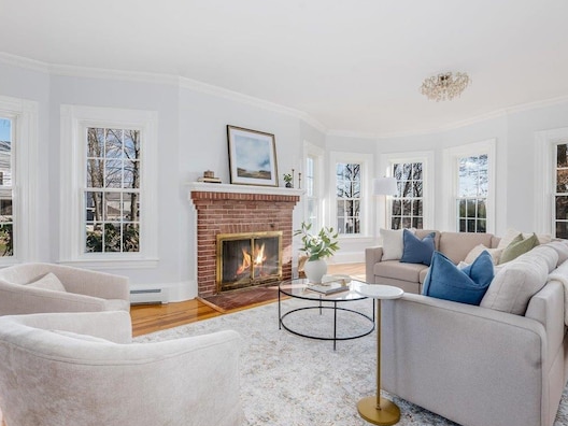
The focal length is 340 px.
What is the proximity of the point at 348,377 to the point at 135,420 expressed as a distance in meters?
1.63

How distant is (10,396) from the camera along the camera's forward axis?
3.34 feet

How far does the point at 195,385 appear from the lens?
43.1 inches

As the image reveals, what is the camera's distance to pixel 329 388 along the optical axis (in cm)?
211

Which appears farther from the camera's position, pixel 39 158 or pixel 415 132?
pixel 415 132

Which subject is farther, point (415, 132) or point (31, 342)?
point (415, 132)

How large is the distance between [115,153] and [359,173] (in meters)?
4.56

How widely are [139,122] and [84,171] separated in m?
0.83

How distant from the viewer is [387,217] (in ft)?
22.3

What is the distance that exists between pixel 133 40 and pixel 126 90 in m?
0.90

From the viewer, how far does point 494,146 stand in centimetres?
527

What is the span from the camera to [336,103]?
494cm

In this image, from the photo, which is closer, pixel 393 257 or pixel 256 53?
pixel 256 53

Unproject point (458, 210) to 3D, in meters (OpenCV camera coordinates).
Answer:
(3.11, -0.05, 6.02)

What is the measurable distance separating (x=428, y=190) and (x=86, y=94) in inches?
221

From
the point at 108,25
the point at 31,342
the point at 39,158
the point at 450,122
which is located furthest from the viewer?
the point at 450,122

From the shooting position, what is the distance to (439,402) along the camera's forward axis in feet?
5.72

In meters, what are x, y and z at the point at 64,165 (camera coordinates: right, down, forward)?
(-2.41, -0.52, 3.69)

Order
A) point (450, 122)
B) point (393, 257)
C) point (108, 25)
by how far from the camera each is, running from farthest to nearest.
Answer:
point (450, 122)
point (393, 257)
point (108, 25)

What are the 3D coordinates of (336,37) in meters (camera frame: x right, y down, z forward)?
(0.47, -1.58, 3.02)

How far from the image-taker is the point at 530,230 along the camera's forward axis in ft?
15.9

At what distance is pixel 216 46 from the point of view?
3222 mm

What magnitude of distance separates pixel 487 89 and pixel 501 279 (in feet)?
11.8
